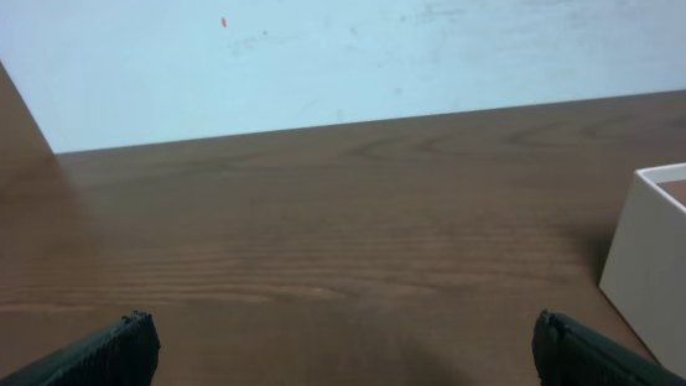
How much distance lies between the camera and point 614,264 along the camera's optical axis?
276 millimetres

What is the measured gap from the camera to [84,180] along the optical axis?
1.871ft

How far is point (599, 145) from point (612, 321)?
0.27 m

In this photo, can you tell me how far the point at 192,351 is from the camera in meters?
0.30

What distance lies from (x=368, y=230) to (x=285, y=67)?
30.1 centimetres

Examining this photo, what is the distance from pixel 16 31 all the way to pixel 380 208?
57.7 centimetres

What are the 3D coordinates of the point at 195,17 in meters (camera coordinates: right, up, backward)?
(-0.201, 0.238, -0.541)

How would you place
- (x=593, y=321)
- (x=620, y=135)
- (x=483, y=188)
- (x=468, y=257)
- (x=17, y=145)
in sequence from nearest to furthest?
(x=593, y=321)
(x=468, y=257)
(x=483, y=188)
(x=620, y=135)
(x=17, y=145)

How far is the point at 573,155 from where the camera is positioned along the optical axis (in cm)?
46.1

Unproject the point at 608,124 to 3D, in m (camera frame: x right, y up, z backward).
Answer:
(0.340, 0.088, -0.513)

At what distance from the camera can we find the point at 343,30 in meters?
0.54

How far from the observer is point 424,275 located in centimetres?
33.6

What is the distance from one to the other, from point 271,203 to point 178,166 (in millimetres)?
193

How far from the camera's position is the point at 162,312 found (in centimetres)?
33.5

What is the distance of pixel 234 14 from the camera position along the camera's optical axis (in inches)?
21.14

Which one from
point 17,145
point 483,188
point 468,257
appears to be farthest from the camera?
point 17,145

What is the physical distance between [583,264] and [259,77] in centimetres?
46.6

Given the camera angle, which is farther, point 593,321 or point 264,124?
point 264,124

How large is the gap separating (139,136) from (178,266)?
0.35m

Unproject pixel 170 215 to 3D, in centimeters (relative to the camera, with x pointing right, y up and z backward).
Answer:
(-19.9, -2.6, -46.2)

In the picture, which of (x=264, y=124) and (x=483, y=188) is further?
(x=264, y=124)

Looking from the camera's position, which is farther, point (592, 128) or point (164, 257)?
point (592, 128)

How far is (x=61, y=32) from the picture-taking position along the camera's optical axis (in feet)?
1.84
